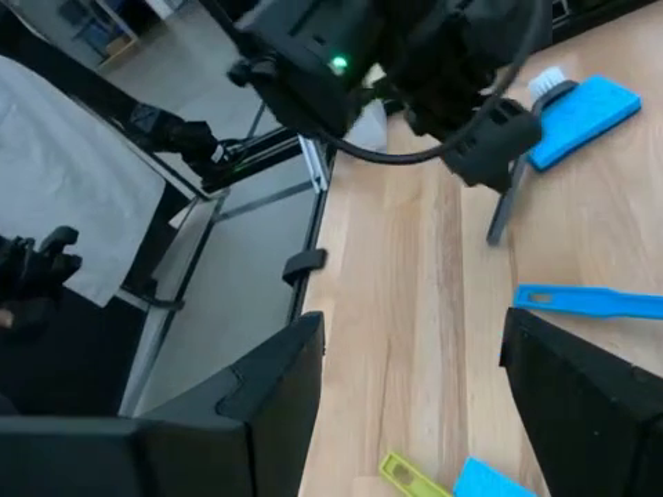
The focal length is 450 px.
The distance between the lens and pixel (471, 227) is 0.417 m.
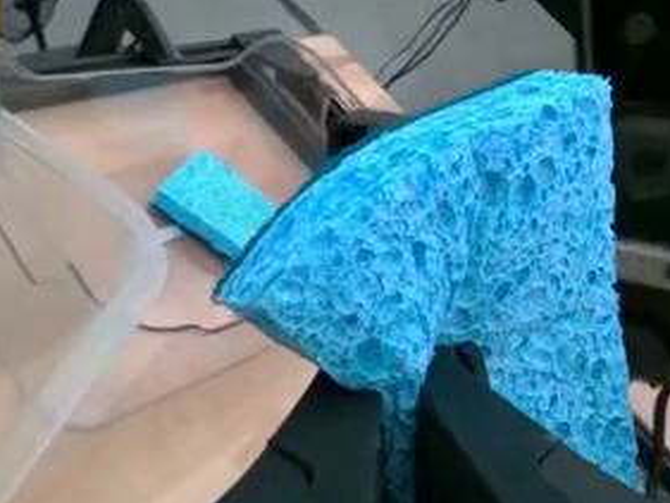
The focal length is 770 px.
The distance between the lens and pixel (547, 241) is 0.111 m.
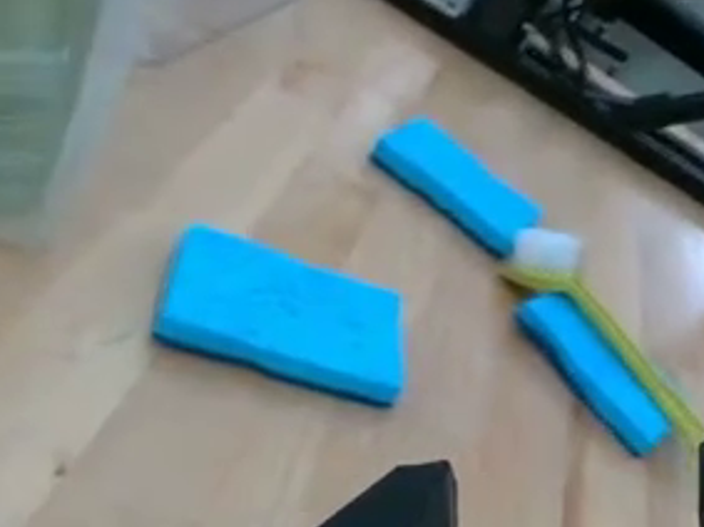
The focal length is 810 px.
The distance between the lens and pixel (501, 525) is 0.330 m.
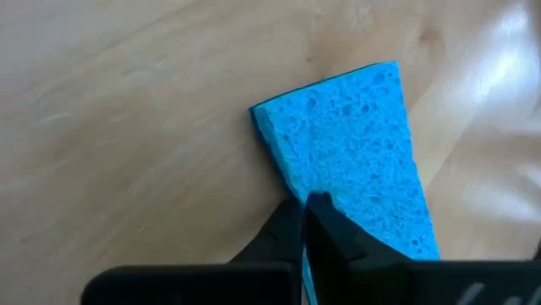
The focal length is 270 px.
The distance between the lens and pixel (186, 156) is 0.073 m.
